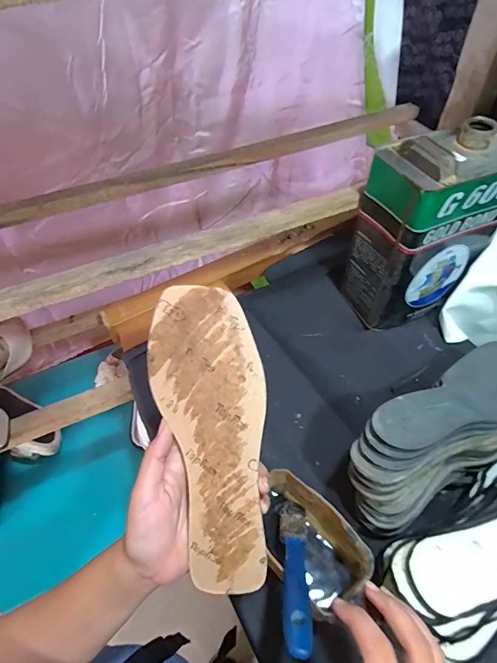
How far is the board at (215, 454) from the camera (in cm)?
29.2
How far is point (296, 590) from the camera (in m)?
0.336
